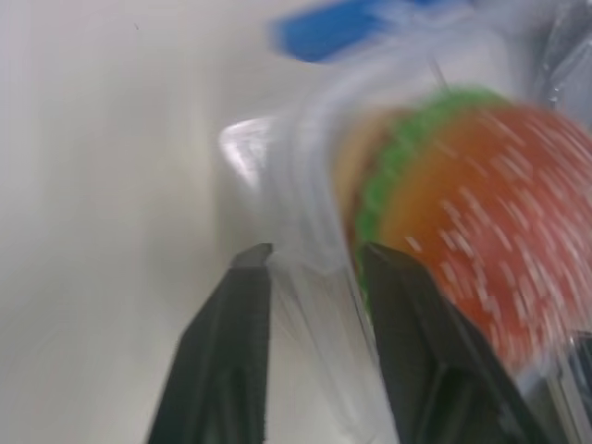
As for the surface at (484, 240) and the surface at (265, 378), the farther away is the surface at (484, 240).
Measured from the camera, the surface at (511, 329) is 10cm away.
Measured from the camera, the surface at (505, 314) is 10cm away.
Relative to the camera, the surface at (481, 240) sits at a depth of 10cm.
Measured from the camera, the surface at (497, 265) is 10cm away.
